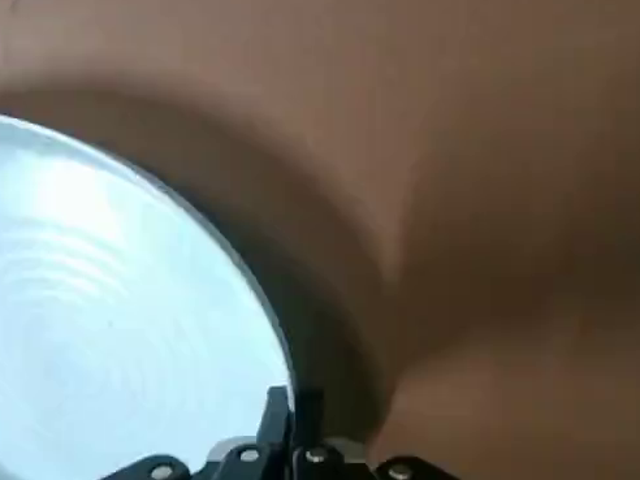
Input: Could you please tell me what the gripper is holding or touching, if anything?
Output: The gripper's black fingers are at the rim of a pale, round, shiny plate-like object.
Input: quick q: the blue plate at pixel (x=64, y=299) under 9 cm from the cam?
Output: no
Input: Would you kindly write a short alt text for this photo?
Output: Black gripper at a shiny round dish's rim
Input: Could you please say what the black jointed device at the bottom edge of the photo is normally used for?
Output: It is normally used for grasping and moving objects.
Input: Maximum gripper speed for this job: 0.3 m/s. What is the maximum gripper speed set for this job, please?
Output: 0.3 m/s
